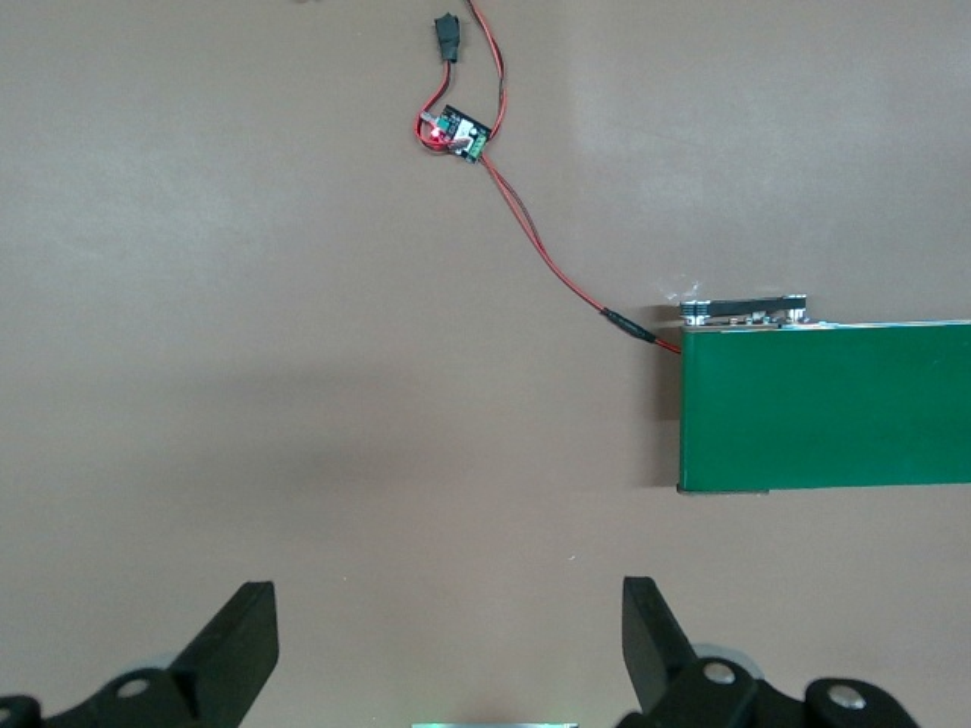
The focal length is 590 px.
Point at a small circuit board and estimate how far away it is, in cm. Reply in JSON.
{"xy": [457, 128], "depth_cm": 54.5}
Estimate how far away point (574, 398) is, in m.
0.60
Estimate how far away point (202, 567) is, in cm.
65.4
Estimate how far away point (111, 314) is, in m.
0.60
